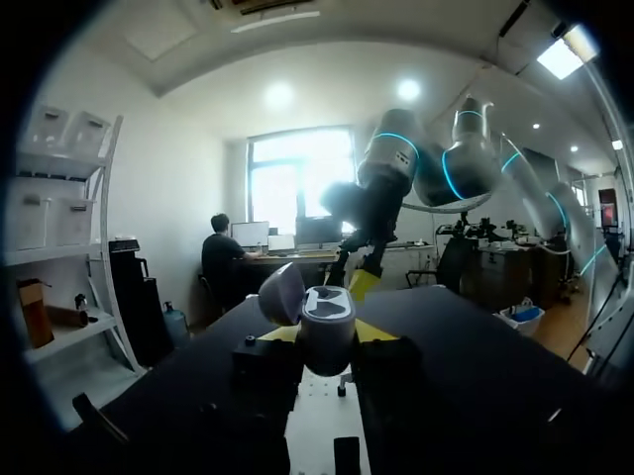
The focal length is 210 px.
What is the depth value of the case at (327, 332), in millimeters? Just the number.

87

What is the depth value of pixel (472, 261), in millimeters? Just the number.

1671

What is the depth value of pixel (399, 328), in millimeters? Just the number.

392

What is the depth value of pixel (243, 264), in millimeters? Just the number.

2098

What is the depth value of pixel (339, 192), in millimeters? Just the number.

279

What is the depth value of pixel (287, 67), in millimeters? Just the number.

1467

